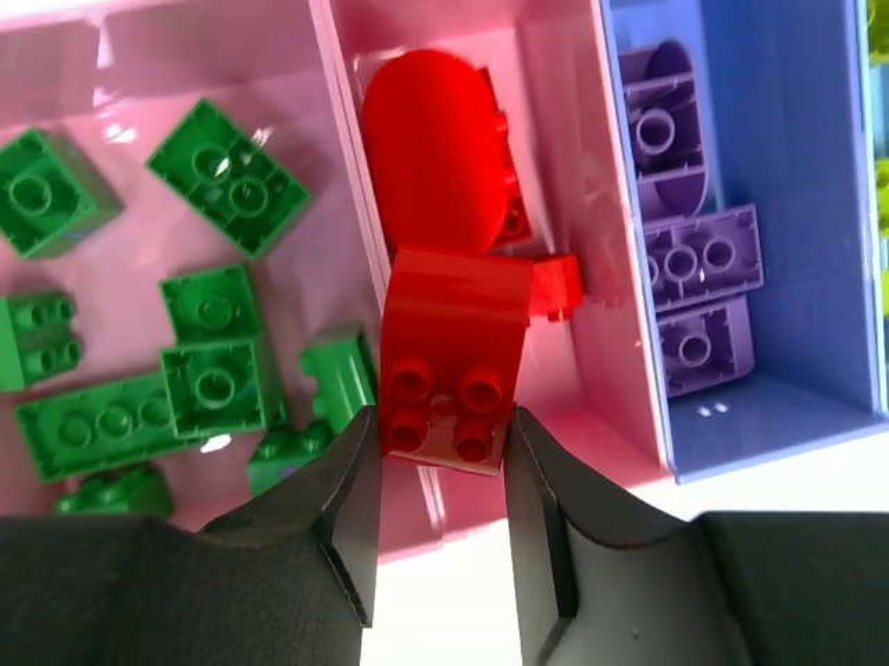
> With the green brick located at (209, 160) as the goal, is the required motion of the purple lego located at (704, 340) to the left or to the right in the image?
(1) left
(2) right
1
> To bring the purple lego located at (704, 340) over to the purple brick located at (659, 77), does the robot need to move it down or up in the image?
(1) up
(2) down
1
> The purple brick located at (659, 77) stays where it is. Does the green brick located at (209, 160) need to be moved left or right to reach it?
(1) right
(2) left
1
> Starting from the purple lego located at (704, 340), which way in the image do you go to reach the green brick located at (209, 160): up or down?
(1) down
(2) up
2
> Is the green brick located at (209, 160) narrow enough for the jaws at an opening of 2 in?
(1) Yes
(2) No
1
